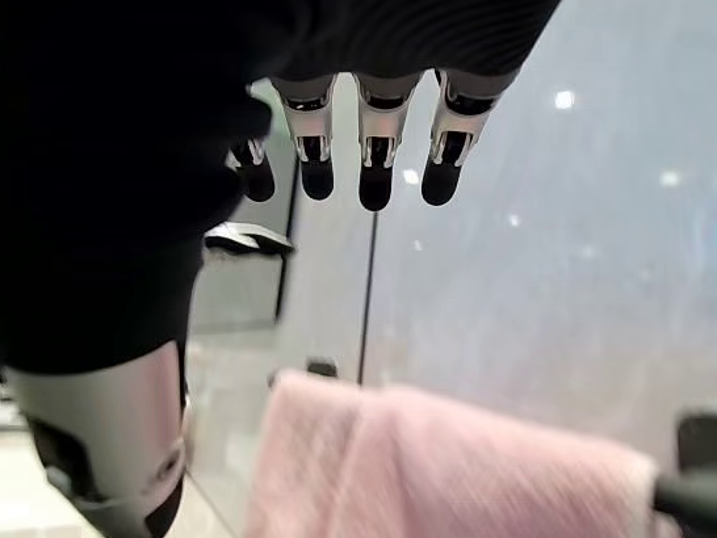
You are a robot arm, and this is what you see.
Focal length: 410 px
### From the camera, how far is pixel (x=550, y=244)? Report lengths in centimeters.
29.1 cm.

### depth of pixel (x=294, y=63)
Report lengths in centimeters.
8.5 cm.

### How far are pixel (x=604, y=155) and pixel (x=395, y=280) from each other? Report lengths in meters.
0.203 m.

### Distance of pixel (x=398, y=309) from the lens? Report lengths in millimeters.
402 mm.

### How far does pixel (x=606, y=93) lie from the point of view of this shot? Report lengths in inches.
11.5 in.

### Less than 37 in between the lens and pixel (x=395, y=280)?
Yep.

